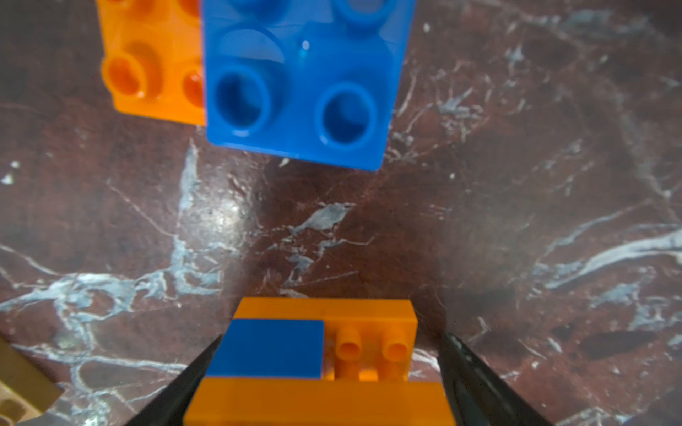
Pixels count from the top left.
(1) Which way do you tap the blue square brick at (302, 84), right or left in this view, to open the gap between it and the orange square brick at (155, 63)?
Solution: right
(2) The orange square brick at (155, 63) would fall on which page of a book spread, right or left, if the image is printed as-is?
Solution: left
